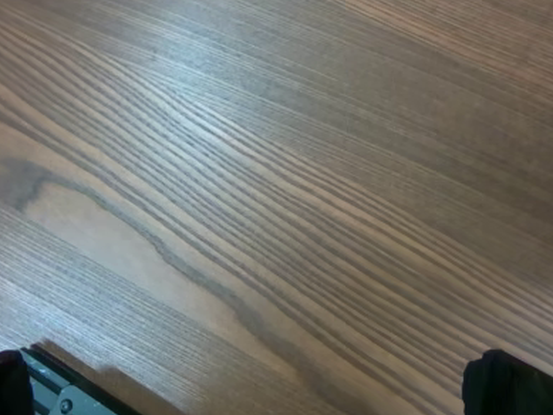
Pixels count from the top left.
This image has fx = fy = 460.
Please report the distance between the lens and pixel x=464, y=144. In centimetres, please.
34.3
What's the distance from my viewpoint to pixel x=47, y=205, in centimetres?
36.6
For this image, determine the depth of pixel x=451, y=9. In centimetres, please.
35.5
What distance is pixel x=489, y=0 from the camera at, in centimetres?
35.3
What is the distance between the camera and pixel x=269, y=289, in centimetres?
34.3
